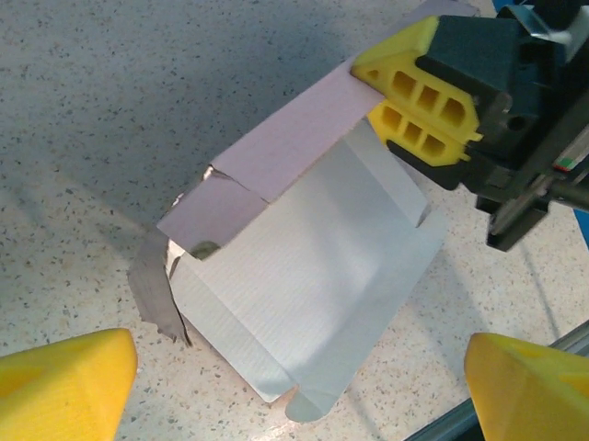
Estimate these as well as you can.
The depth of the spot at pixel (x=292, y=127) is 0.139 meters.
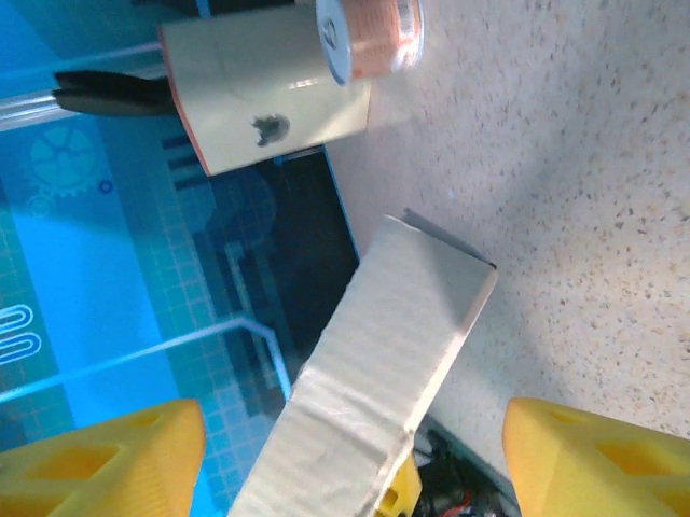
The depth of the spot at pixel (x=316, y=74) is 0.428 meters.
